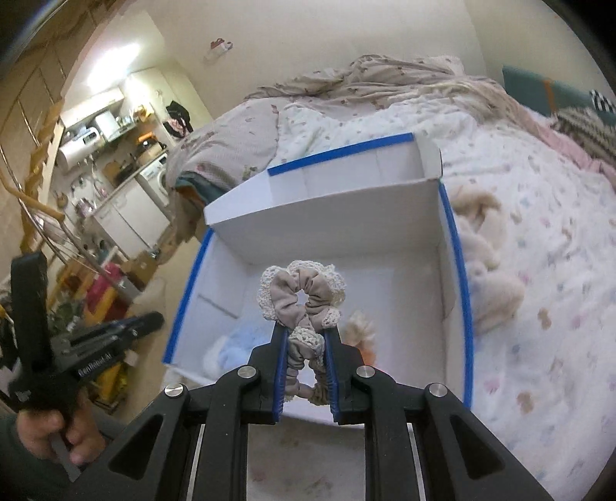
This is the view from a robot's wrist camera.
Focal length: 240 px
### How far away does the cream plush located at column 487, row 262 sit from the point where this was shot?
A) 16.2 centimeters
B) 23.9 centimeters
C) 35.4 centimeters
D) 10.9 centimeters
B)

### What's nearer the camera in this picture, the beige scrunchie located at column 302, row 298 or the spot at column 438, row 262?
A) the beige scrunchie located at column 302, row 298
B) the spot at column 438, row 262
A)

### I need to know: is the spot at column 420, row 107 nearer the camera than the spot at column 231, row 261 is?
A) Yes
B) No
B)

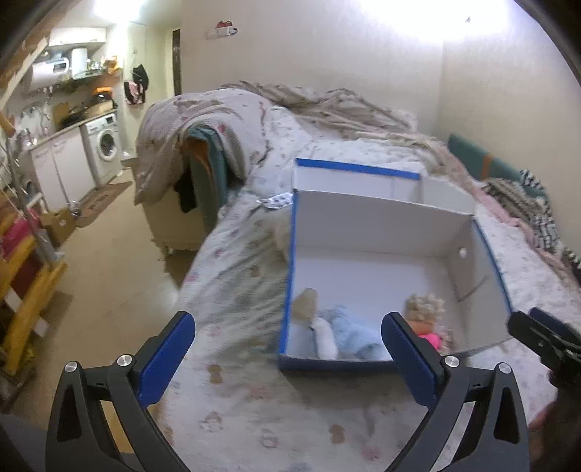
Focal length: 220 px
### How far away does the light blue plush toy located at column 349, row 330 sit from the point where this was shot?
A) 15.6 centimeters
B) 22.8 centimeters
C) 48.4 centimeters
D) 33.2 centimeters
B)

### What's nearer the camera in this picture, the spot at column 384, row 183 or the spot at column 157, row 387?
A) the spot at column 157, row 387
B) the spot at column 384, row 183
A)

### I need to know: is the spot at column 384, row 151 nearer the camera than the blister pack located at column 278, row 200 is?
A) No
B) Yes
A)

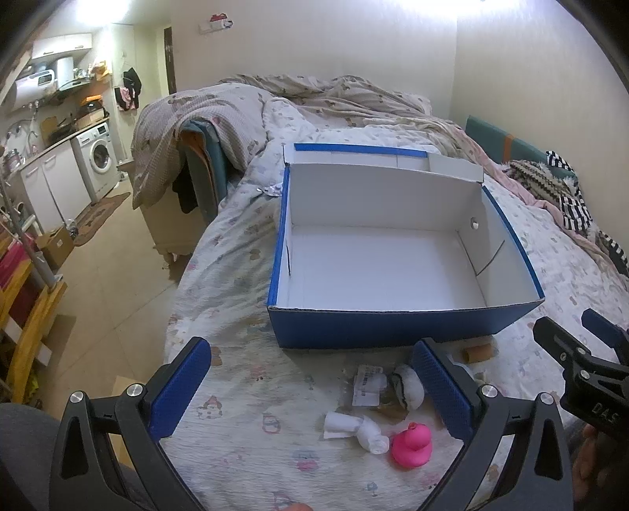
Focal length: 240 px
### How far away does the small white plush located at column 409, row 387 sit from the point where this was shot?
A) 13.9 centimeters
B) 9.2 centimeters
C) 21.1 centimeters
C)

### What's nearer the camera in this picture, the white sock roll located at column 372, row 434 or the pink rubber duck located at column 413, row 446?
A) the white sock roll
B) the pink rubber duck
B)

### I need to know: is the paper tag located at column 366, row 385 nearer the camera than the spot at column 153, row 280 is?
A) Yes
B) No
A)

